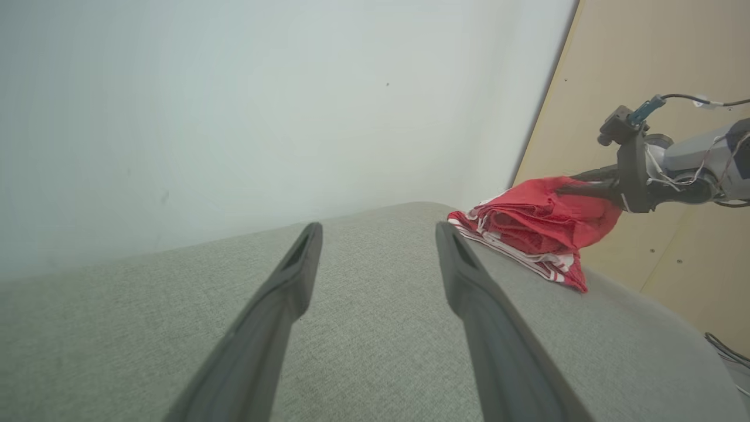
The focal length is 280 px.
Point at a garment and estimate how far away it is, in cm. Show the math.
Position in the image: (532, 223)
Opposite edges: (514, 259), (556, 177)
Apparent size = √((556 - 514)² + (259 - 177)²) = 92 px
Physical size ≈ 12.4 cm
Distance from the camera = focal length × physical size / apparent size = 280 × 12.4 / 92 = 37.7 cm
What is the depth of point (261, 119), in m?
0.431
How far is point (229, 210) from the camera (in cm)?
44.7
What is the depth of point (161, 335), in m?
0.169
